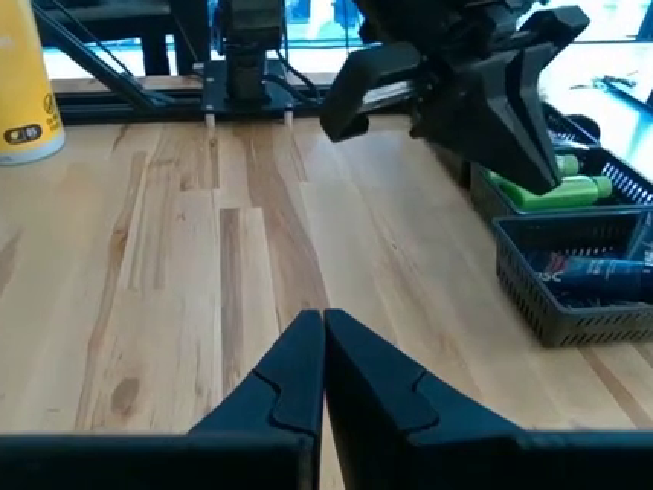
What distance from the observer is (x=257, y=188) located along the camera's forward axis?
0.542 m

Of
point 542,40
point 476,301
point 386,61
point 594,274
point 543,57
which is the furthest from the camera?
point 476,301

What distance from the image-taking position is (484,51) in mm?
278

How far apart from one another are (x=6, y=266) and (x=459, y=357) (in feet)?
1.270

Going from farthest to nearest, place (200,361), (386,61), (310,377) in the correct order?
1. (200,361)
2. (386,61)
3. (310,377)

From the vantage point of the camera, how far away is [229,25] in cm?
58.9

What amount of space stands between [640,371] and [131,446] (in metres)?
0.427

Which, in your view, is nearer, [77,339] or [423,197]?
[77,339]

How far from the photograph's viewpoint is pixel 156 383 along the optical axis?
0.334 m

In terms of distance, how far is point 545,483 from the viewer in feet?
0.124

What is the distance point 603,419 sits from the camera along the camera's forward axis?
0.345m

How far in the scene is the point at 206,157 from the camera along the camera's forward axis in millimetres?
588

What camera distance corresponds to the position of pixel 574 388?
0.362 metres

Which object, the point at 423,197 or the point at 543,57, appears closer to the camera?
the point at 543,57

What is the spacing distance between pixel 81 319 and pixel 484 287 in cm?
33.4

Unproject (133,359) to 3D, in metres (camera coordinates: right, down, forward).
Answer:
(-0.140, 0.083, 0.348)

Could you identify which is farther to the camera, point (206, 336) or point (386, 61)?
point (206, 336)

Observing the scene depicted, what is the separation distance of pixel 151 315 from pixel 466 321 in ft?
0.819

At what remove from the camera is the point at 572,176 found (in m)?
0.501

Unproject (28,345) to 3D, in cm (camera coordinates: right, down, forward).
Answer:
(-22.2, 7.5, 34.9)

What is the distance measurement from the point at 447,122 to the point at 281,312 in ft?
0.646

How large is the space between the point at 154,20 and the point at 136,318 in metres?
0.758

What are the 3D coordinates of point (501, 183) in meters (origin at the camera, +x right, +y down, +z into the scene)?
(0.166, -0.059, 0.492)
